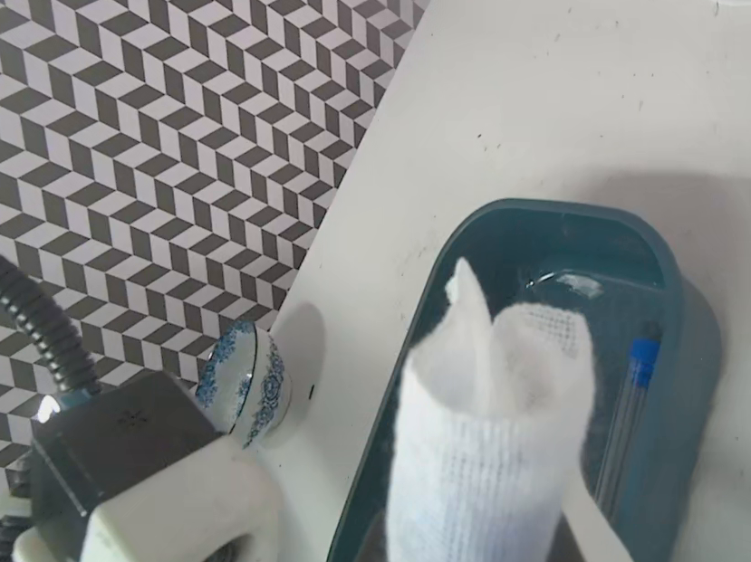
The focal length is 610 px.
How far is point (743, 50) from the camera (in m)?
0.34
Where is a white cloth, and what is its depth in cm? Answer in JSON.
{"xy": [505, 442], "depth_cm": 6.4}
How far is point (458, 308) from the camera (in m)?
0.08
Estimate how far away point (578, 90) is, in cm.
42.5
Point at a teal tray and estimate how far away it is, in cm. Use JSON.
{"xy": [582, 257], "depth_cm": 34.3}
